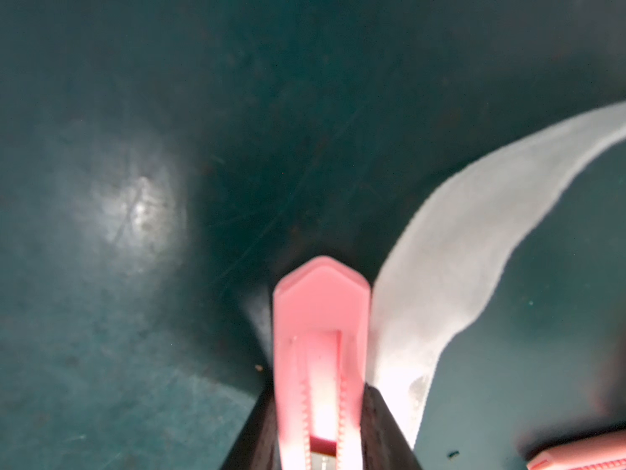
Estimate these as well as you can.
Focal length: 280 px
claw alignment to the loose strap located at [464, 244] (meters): right by 0.040 / up by 0.053
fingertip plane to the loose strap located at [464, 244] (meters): 0.007
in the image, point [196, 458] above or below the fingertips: below
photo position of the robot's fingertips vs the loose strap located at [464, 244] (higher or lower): lower
